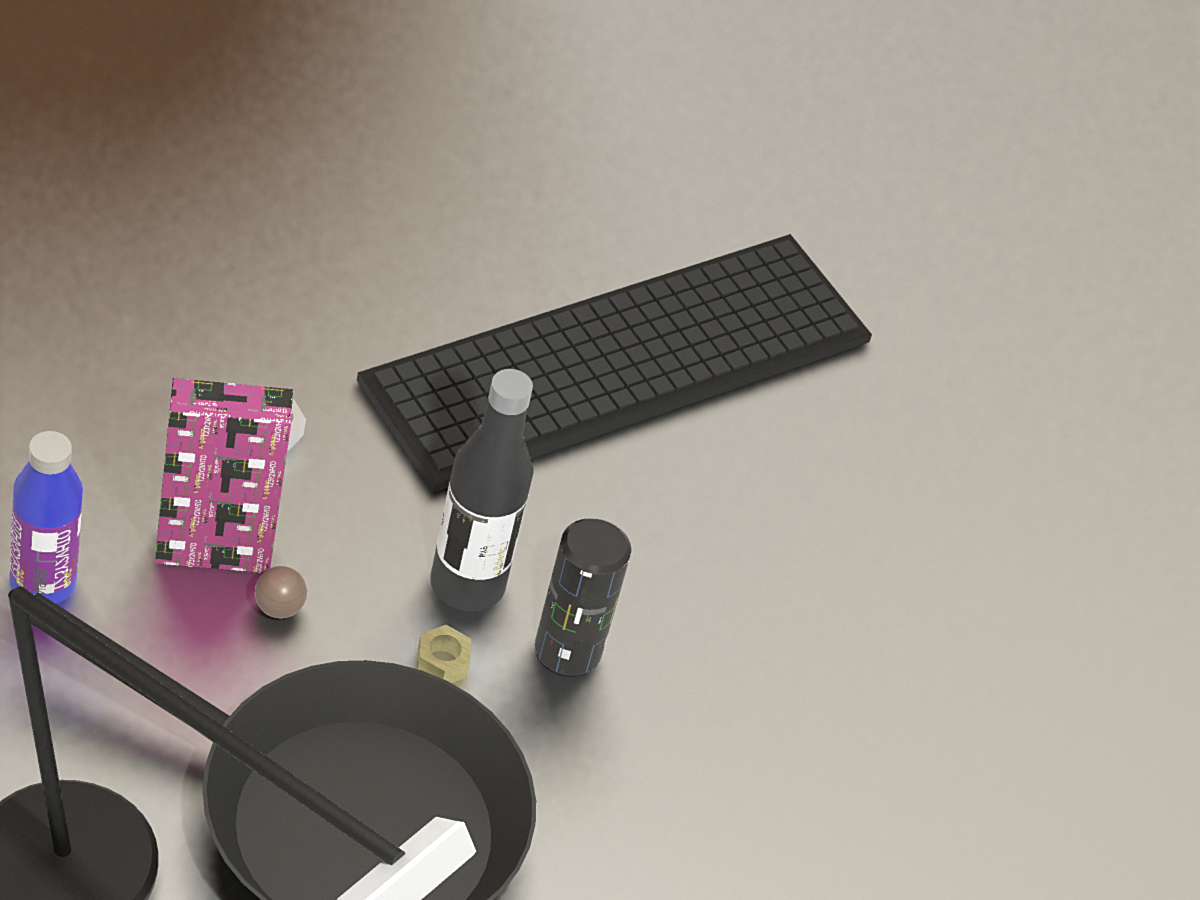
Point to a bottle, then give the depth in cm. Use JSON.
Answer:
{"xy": [486, 501], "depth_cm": 225.5}

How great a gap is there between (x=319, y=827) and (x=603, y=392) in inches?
19.36

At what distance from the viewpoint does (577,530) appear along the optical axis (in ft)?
7.382

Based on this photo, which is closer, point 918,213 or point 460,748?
point 460,748

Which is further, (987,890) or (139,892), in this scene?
(987,890)

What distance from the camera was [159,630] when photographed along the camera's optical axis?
2.291 meters

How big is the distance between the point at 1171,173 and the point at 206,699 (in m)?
1.103

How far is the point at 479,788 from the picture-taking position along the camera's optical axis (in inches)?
88.21

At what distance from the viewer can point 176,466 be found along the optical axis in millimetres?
2246

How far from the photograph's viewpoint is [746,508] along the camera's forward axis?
2473mm

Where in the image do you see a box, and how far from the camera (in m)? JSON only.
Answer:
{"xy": [223, 474], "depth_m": 2.254}

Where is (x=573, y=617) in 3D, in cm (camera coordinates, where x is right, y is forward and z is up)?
(-2.0, 227.2, -12.5)

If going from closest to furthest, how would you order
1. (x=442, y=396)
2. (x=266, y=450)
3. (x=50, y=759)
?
(x=50, y=759), (x=266, y=450), (x=442, y=396)

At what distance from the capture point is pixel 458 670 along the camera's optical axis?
2296 mm

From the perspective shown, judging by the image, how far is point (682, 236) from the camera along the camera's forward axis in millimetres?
2668

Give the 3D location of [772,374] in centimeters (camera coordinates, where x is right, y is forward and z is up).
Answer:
(14.6, 257.2, 6.4)

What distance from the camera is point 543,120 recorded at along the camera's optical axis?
2.736 metres

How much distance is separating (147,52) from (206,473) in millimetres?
596

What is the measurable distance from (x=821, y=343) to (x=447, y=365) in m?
0.329
